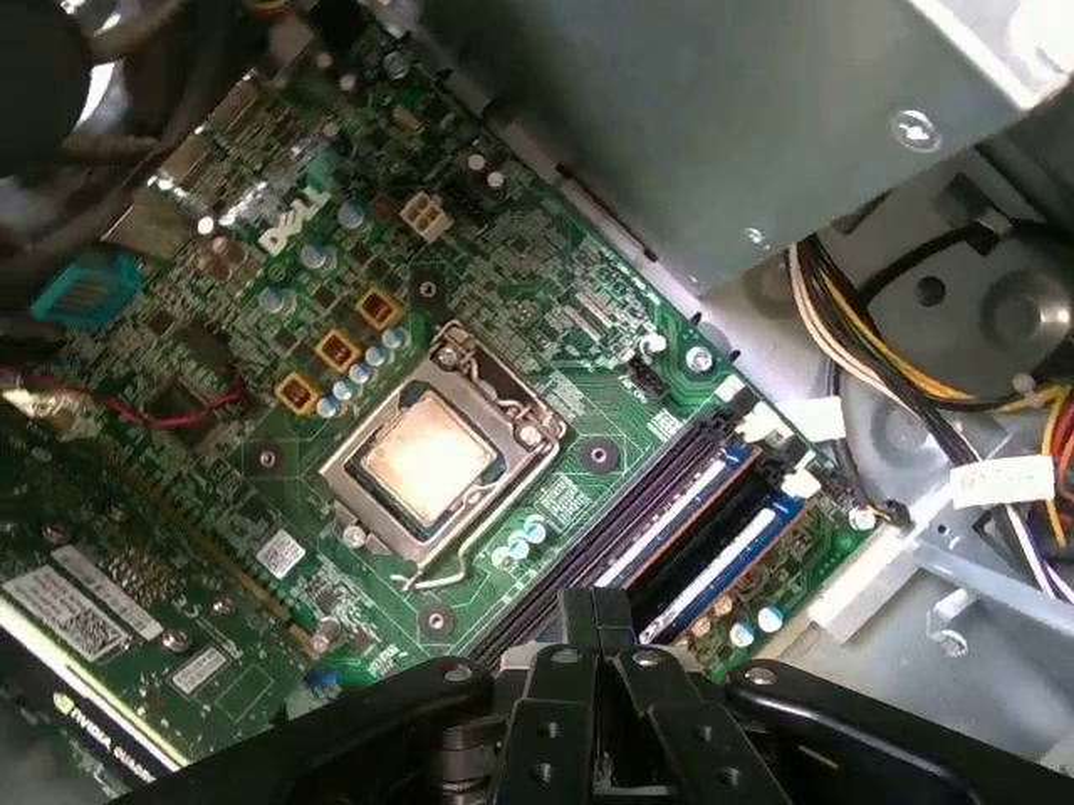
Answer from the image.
What width must the gripper clear to close on the CPU socket? Answer in a sentence.
The CPU socket has a width of 6.8cm.
Quick check: how far is the green motherboard @ (445, 361) from the CPU socket @ (457, 443)? Answer in a sentence.
Measured point to point, the green motherboard @ (445, 361) and the CPU socket @ (457, 443) are 2.6cm apart.
How far away from the viewer does the green motherboard @ (445, 361) sit? Answer in a sentence.
The green motherboard @ (445, 361) lies at roughly 20.9cm from the camera.
Let me know the depth of the CPU socket. Answer in a sentence.
Measured from the camera, the CPU socket is 20.6cm away.
